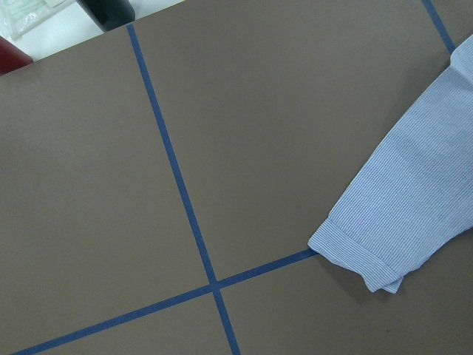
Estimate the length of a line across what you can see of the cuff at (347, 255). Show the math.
Physical size ≈ 11.3 cm
Edge pixels: (316, 231), (394, 292)
Size in pixels = √((394 - 316)² + (292 - 231)²) = 99 px
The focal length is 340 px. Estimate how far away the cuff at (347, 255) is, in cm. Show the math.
Depth = focal length · physical size / size in pixels = 340 · 11.3 / 99 = 38.8 cm
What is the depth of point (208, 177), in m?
0.46
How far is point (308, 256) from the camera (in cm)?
43.3
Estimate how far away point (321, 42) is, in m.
0.47
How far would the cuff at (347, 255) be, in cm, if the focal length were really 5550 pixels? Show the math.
Depth = focal length · physical size / size in pixels = 5550 · 11.3 / 99 = 633.5 cm
